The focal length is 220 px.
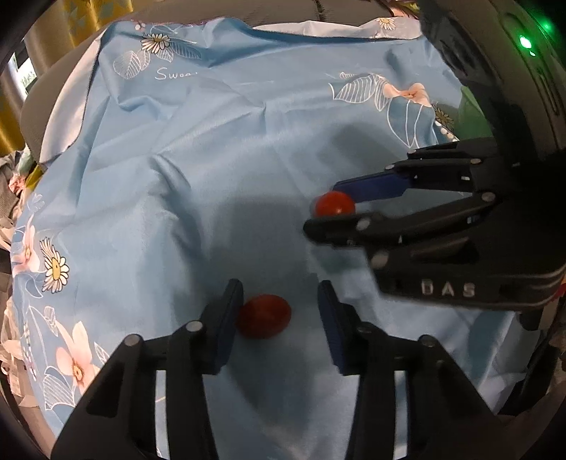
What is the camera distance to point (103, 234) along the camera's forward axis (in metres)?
0.127

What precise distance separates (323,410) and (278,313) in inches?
2.78

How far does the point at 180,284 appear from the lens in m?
0.110

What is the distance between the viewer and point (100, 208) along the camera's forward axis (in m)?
0.141

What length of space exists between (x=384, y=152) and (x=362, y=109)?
0.221 feet

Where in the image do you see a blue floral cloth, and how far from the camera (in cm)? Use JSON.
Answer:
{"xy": [212, 159], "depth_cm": 17.9}

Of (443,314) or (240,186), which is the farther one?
(240,186)

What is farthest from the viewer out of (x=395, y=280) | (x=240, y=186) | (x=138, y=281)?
(x=240, y=186)

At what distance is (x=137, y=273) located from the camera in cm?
12.8

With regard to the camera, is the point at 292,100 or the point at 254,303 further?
the point at 292,100

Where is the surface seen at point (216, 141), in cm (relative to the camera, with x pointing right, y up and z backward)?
(-6.0, 8.0, -17.4)

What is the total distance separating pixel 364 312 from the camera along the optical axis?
0.416 feet

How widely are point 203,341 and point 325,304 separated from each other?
0.057m

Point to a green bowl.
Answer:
[470, 117]

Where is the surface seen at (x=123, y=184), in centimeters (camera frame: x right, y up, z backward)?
(-13.4, 3.9, -14.3)

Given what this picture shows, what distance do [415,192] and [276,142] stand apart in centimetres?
13.9

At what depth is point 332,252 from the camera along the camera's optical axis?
14.7 cm

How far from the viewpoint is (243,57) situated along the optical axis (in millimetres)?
328

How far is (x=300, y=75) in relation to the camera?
0.869 feet
